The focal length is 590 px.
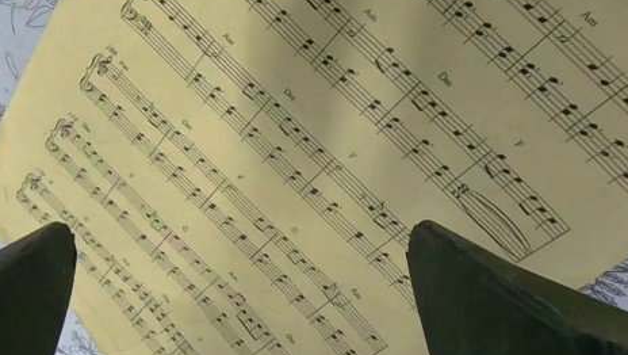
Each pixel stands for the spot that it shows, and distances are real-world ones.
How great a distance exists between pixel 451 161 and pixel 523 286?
0.103m

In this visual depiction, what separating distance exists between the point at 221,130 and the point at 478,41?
0.099 meters

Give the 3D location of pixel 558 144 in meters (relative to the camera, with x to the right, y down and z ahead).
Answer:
(0.074, -0.010, 0.189)

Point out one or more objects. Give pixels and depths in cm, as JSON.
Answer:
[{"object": "yellow page", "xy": [370, 73], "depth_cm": 19.9}]

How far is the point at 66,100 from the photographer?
0.819ft

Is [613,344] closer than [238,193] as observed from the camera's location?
Yes

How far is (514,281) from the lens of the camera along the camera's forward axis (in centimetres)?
10.6

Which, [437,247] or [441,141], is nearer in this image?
[437,247]

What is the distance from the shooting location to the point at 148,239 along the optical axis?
0.264m

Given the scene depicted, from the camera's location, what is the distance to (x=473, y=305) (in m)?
0.113

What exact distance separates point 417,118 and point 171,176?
107 mm

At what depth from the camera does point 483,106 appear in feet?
0.629

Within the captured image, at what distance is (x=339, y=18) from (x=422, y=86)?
35mm

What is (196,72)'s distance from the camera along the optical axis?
0.221 metres

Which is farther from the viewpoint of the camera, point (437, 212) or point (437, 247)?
point (437, 212)

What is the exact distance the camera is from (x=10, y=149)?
10.80 inches

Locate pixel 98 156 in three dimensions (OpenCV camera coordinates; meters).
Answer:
(-0.098, -0.009, 0.256)

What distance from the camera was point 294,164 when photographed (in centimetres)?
22.2
